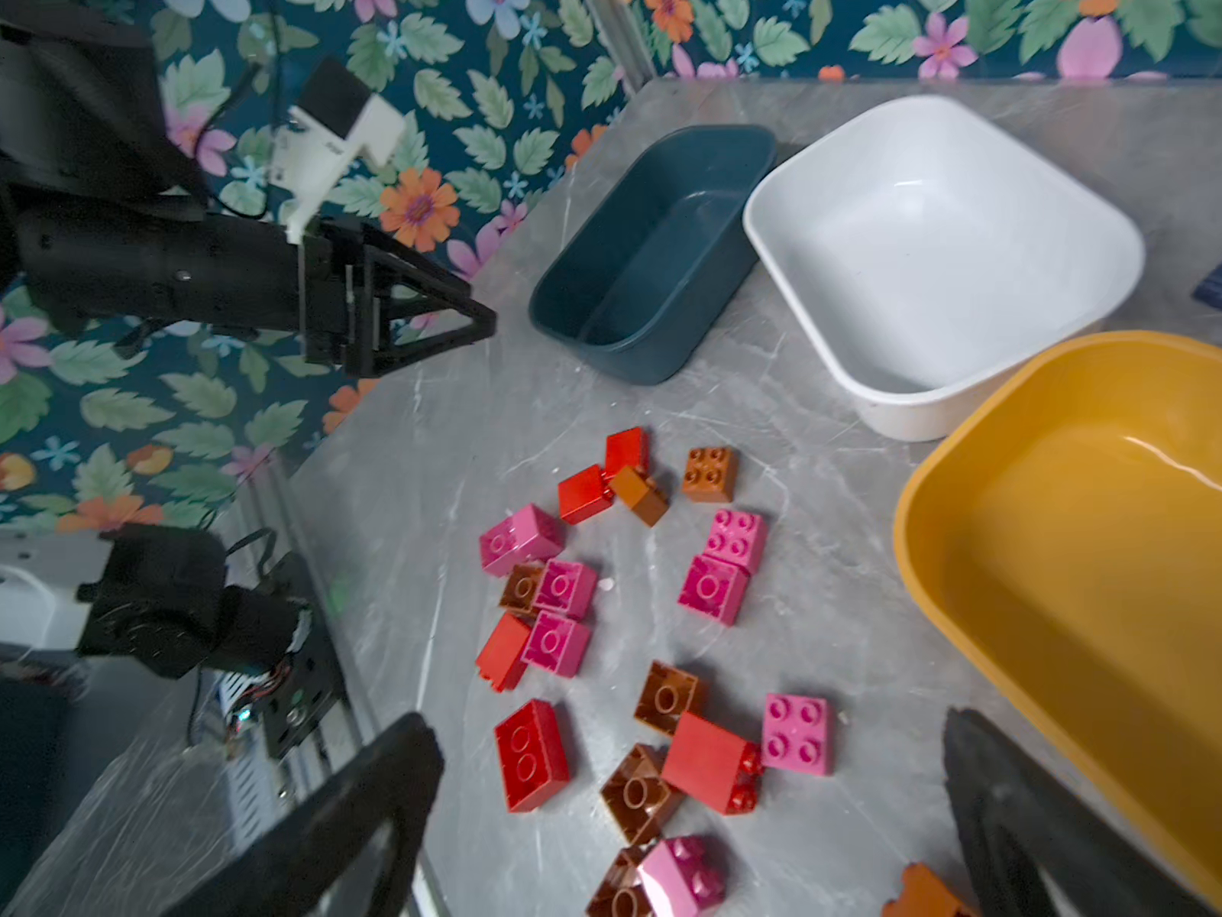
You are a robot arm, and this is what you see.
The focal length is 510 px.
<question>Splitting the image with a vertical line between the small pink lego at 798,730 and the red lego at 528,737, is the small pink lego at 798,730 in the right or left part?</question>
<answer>Right.</answer>
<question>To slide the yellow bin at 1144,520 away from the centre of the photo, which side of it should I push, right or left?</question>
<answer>Left.</answer>
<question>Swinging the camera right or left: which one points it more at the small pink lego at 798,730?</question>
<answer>Right.</answer>
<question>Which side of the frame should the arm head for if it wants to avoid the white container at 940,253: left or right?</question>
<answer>Left.</answer>
